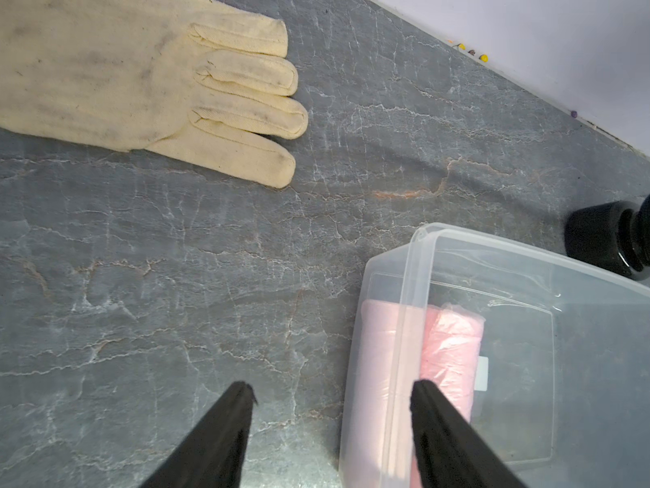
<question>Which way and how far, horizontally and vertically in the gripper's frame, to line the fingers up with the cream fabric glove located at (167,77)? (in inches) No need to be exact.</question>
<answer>Move the gripper 4 inches left and 4 inches up.</answer>
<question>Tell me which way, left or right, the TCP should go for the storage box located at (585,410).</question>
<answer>That's right.</answer>
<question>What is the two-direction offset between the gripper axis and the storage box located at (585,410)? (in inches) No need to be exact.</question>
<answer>The sideways and vertical offset from the gripper's axis to the storage box located at (585,410) is 12 inches right and 9 inches down.</answer>
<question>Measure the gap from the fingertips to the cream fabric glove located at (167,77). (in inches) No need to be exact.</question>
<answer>Something like 9 inches.</answer>
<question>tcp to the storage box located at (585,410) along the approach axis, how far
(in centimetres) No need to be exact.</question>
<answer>Close to 14 centimetres.</answer>
